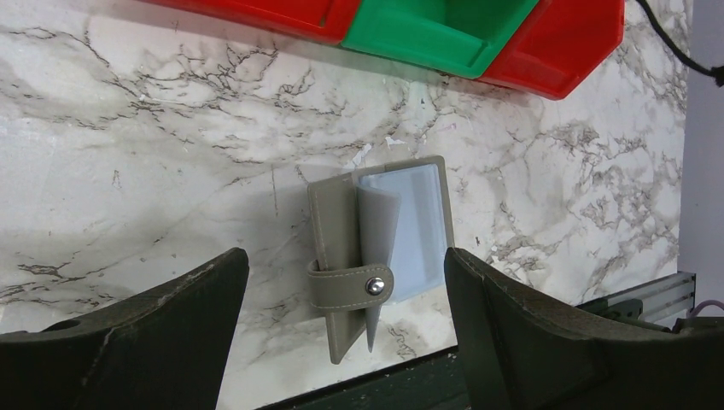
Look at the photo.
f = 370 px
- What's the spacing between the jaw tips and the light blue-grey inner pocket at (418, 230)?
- 137 millimetres
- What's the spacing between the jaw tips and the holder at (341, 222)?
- 58 millimetres
